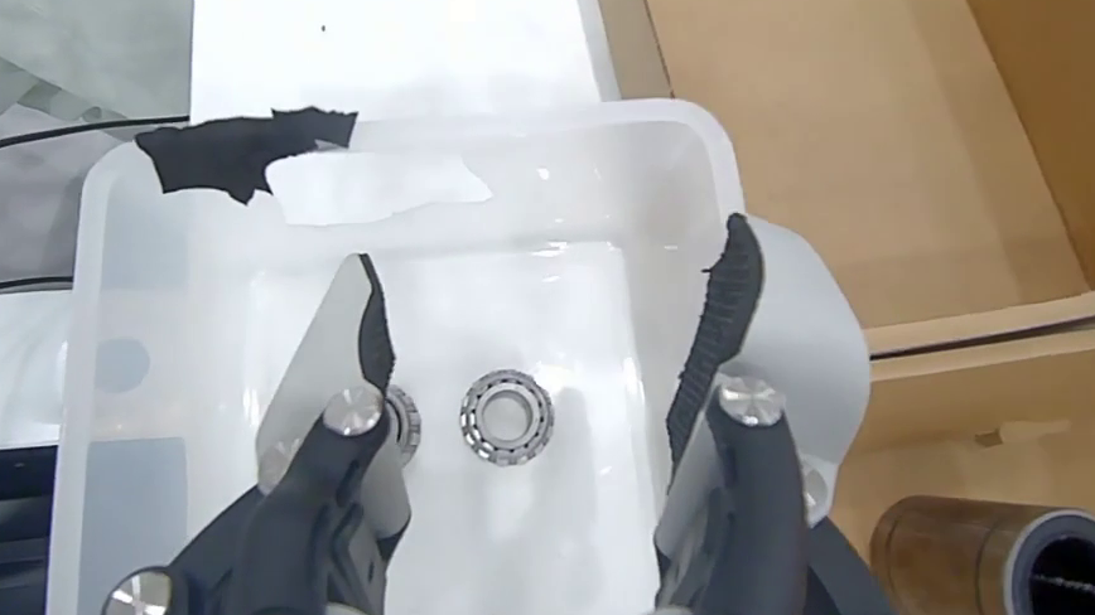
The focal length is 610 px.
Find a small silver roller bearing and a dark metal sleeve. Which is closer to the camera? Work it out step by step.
Small silver roller bearing: pixel (505, 412), depth ≈ 24.8 cm
Dark metal sleeve: pixel (1007, 581), depth ≈ 17.1 cm
Compare the depths: 17.1 < 24.8
Closer to the camera: dark metal sleeve
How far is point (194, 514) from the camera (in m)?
0.239
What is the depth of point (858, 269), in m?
0.269
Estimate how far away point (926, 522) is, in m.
0.217
